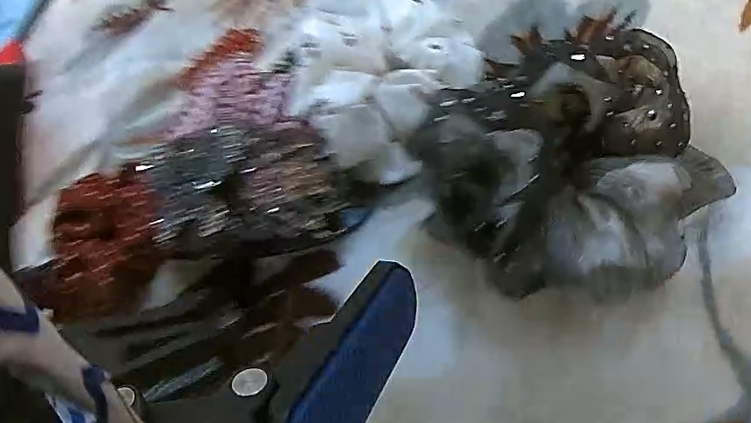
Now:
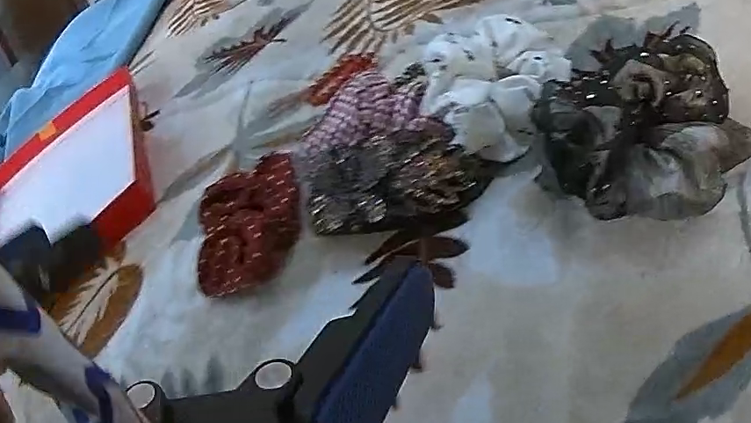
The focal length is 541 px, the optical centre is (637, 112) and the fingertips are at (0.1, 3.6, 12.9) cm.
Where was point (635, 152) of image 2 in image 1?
[560, 200]
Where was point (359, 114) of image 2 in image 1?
[217, 113]
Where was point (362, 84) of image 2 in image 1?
[227, 74]
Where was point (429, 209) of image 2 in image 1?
[285, 232]
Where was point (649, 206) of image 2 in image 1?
[577, 282]
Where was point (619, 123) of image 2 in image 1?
[537, 160]
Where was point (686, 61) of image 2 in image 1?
[635, 67]
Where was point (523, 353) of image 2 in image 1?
out of view
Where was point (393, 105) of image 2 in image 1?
[258, 103]
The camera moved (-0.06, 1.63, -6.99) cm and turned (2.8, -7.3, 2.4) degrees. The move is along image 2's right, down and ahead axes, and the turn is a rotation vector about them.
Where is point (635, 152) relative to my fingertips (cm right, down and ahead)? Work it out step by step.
Same point in image 1: (560, 200)
Lens distortion: small
Corrected for the turn = (560, 200) rotated by (-2.8, 7.3, -2.4) degrees = (633, 228)
Parallax in y = 228 - 152 = 76 px
Pixels from centre = 228 - 112 = 116 px
Depth = (focal length * move down - pixels from centre * move ahead) / parallax = (541 * 1.63 - 116 * (-6.99)) / 76 = (881.83 - (-810.84)) / 76 = 1692.67 / 76 = 22.3 cm
Right of the camera = (x - centre x) * depth / focal length = (635 - 637) * 22.3 / 541 = -0.1 cm
Down from the camera = (y - centre y) * depth / focal length = (152 - 112) * 22.3 / 541 = 1.6 cm
From the fingertips = (right, down, depth) - fingertips = (-0.1, 1.6, 22.3) - (0.1, 3.6, 12.9) = (-0.2, -2.0, 9.4) cm
Between the fingers? no
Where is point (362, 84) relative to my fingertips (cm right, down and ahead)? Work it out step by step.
Same point in image 1: (227, 74)
Lens distortion: too large to triangulate
Depth by eye ~ 27.2 cm
Right of the camera ~ -15.2 cm
Down from the camera ~ -1.5 cm
From the fingertips = (right, down, depth) - fingertips = (-15.2, -1.5, 27.2) - (0.1, 3.6, 12.9) = (-15.3, -5.1, 14.3) cm
Between the fingers? no
